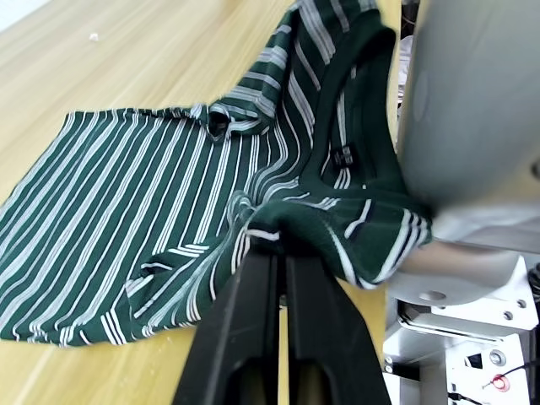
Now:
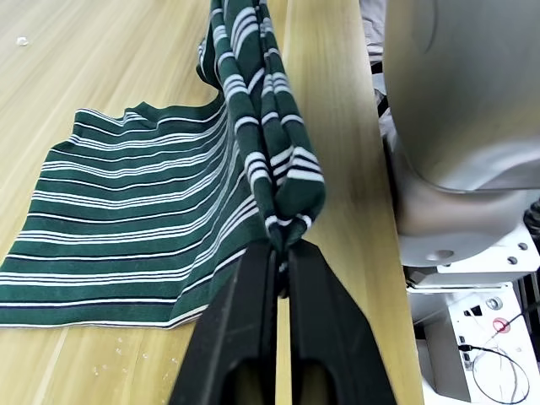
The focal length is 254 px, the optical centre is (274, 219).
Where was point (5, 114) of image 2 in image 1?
[69, 100]
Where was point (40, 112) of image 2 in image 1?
[99, 104]
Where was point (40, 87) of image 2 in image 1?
[103, 82]
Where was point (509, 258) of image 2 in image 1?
[505, 312]
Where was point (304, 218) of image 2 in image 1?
moved
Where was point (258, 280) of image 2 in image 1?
on the gripper
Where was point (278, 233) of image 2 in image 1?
moved
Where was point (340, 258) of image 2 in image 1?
hidden
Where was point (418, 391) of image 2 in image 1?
out of view
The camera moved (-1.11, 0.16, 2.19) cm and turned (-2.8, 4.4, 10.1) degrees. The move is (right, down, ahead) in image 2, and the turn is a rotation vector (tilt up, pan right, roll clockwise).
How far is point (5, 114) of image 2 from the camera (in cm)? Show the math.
Match in image 1: (69, 100)
Lens distortion: small
Corrected for the turn = (69, 100) rotated by (2.8, -4.4, -10.1) degrees = (8, 119)
Shift in y = 119 - 114 = 5 px, too small to triangulate
Depth ~ 34.4 cm
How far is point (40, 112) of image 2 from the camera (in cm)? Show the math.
Match in image 1: (99, 104)
Lens distortion: small
Corrected for the turn = (99, 104) rotated by (2.8, -4.4, -10.1) degrees = (44, 118)
Shift in y = 118 - 112 = 6 px, too small to triangulate
Depth ~ 33.3 cm
